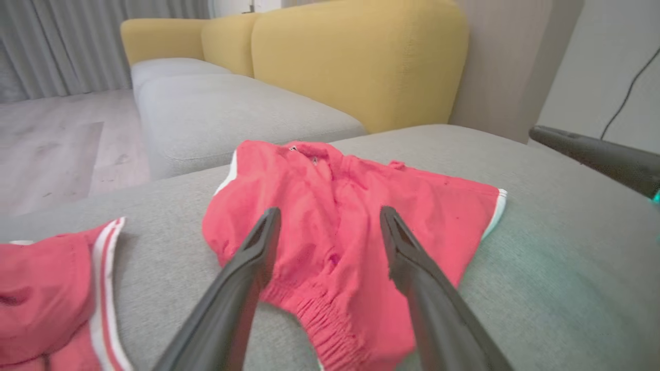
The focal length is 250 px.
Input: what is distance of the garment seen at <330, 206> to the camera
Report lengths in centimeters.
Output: 24.3 cm
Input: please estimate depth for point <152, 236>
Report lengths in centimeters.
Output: 23.4 cm
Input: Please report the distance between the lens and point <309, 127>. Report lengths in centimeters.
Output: 65.2 cm
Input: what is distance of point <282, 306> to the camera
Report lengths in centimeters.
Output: 17.5 cm
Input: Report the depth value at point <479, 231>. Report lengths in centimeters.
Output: 24.6 cm
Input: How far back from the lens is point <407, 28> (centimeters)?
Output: 63.4 cm
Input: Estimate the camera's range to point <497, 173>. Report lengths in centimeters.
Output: 38.2 cm
